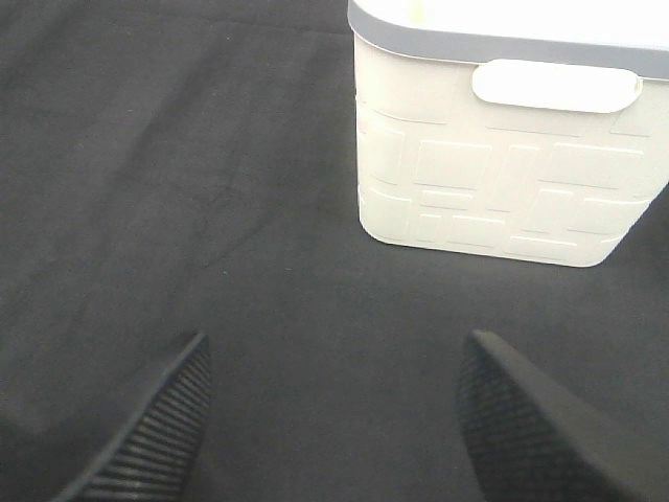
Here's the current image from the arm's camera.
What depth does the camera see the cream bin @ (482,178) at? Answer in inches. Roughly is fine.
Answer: 15 inches
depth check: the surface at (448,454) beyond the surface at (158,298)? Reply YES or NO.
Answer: NO
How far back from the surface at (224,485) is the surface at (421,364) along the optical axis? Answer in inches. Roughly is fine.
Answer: 2 inches
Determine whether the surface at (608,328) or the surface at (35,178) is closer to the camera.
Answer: the surface at (608,328)
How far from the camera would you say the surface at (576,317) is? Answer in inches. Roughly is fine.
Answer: 16 inches
